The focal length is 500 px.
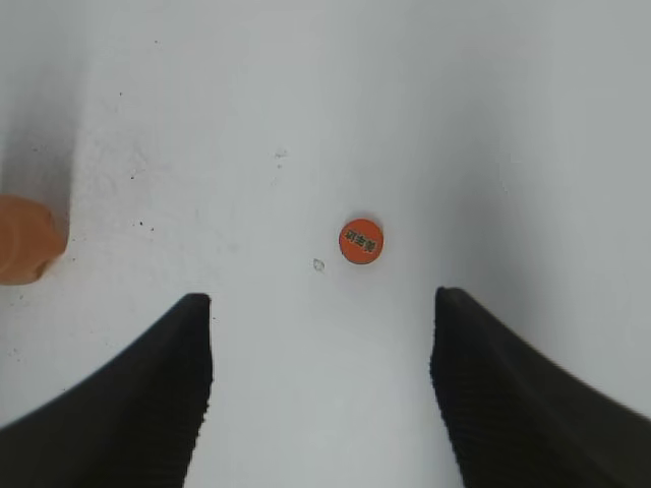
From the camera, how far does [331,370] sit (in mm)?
319

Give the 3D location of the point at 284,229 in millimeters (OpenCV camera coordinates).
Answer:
(-29, 3, 336)

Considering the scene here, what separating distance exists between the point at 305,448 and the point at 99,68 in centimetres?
30.7

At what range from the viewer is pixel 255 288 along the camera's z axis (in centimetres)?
33.3

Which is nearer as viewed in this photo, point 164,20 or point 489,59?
point 489,59

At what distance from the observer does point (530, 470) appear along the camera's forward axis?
7.0 centimetres

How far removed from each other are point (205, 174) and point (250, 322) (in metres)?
0.108

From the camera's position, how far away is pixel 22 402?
1.135 ft

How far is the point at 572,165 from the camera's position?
31.5 centimetres

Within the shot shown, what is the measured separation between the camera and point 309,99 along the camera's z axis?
347mm

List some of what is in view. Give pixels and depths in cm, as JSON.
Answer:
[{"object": "bottle", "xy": [26, 239], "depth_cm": 32.3}, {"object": "counter", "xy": [306, 101], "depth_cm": 34.7}, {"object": "cap", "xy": [361, 239], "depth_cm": 31.5}]

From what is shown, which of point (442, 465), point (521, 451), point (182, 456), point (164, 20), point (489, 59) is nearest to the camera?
point (521, 451)

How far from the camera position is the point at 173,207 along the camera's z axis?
35.1 cm

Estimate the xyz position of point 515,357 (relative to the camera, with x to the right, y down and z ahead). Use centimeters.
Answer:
(3.2, 2.3, 8.7)

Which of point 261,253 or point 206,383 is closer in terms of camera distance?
point 206,383

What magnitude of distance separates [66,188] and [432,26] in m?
0.283

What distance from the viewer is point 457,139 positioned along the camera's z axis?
0.328 m

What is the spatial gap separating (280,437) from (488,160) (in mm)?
222
